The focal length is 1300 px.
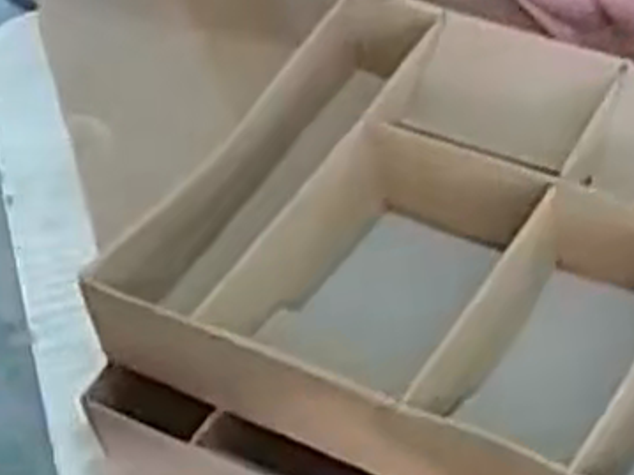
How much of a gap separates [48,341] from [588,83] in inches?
8.83

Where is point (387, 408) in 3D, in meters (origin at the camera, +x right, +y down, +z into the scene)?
(0.019, 0.047, 0.356)

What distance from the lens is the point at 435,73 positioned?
1.536 ft

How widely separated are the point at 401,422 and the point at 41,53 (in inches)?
13.65

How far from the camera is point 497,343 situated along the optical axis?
1.305ft

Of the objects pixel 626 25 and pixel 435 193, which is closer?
pixel 435 193

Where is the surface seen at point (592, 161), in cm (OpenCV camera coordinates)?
(9.3, -2.6, 43.8)

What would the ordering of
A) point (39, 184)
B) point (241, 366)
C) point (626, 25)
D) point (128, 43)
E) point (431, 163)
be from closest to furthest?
1. point (241, 366)
2. point (431, 163)
3. point (626, 25)
4. point (39, 184)
5. point (128, 43)

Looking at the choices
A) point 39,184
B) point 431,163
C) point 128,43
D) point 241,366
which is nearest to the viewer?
point 241,366

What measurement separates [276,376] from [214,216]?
90 millimetres

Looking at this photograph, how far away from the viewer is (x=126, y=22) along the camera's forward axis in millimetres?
651

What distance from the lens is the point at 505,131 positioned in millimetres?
454

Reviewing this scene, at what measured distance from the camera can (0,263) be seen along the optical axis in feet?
5.271

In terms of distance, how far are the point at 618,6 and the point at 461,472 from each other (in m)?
0.202

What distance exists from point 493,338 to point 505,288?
16 mm

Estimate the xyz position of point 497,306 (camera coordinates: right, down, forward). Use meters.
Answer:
(0.055, 0.021, 0.393)

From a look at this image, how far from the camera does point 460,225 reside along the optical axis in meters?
0.437

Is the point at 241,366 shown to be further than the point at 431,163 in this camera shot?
No

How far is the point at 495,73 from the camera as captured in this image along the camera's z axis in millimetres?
460

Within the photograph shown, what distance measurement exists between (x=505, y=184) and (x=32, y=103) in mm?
270

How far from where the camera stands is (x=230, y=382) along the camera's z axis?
15.62 inches

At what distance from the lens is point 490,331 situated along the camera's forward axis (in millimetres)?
394

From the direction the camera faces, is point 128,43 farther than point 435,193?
Yes
